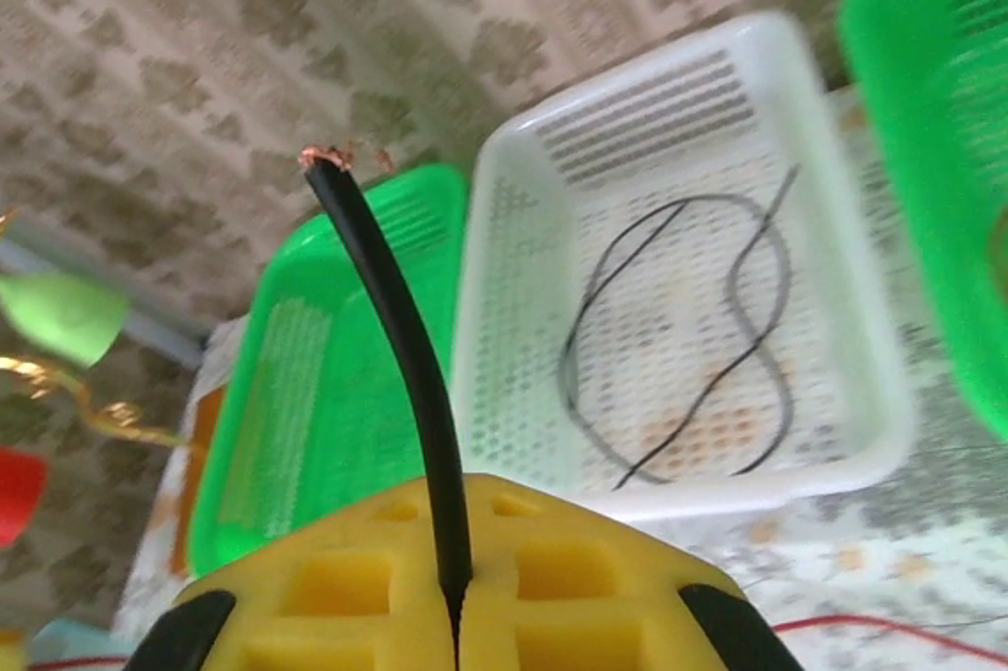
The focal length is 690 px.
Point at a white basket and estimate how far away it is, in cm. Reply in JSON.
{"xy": [714, 114], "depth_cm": 55.5}
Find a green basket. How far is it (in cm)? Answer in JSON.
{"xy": [317, 434], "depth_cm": 68.8}
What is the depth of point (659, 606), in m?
0.06
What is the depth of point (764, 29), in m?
0.49
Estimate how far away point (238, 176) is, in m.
0.73
